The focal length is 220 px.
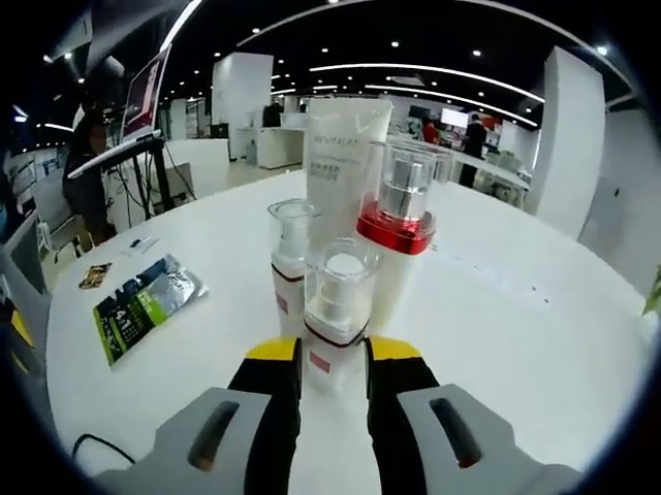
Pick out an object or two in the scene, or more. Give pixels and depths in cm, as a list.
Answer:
- white table (516,299): 22.2 cm

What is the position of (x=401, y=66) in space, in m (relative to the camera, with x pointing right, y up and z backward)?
(1.564, 4.039, -3.575)

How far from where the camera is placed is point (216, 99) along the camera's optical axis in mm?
3537

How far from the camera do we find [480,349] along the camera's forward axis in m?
0.166

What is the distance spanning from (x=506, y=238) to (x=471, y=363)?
0.367 meters

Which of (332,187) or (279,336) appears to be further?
(279,336)

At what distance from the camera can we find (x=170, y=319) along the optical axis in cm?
17.3

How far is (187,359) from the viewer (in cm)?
14.1

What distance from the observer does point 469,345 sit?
171mm

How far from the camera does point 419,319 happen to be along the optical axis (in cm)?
20.5

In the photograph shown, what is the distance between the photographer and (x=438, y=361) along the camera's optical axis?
16.1 centimetres

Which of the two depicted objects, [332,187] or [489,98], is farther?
[489,98]

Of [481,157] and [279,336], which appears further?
[481,157]

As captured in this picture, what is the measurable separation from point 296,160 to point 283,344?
405.4 centimetres

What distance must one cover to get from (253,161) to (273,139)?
0.779 m

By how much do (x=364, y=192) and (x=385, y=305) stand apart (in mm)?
63

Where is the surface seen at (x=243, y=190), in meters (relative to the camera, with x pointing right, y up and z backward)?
(-0.222, 0.132, -0.500)

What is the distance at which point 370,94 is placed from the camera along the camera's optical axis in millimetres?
4644
